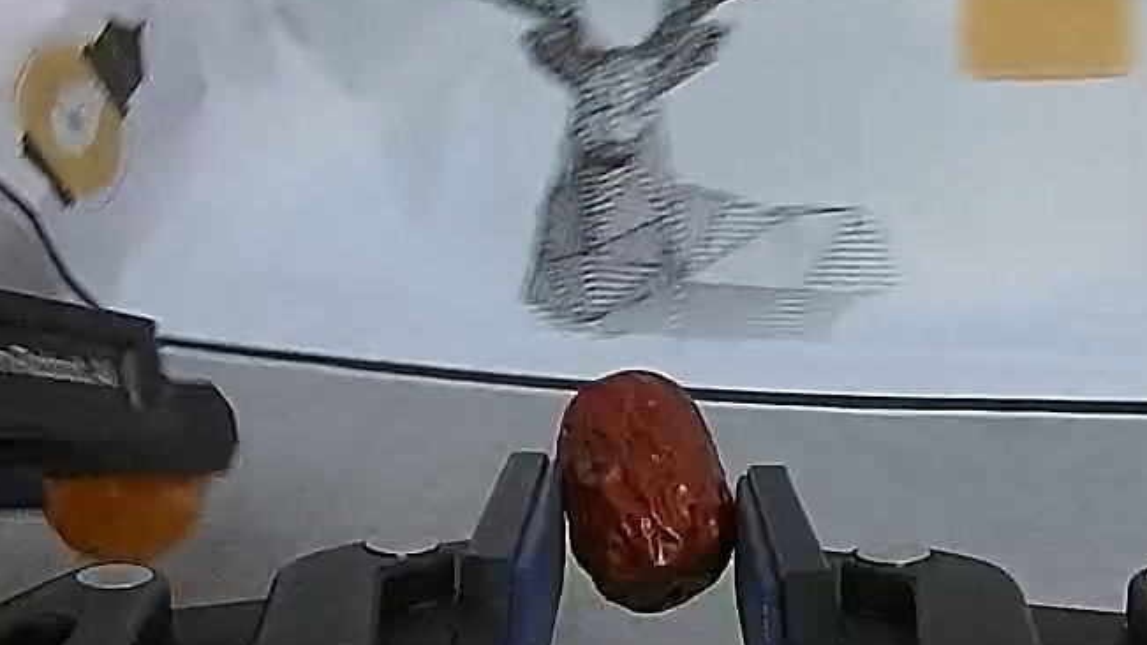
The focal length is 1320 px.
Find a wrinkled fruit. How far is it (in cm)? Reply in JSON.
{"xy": [647, 501], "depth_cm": 13.2}
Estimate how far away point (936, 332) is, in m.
0.404
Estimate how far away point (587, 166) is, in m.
0.474
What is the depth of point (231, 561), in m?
0.373
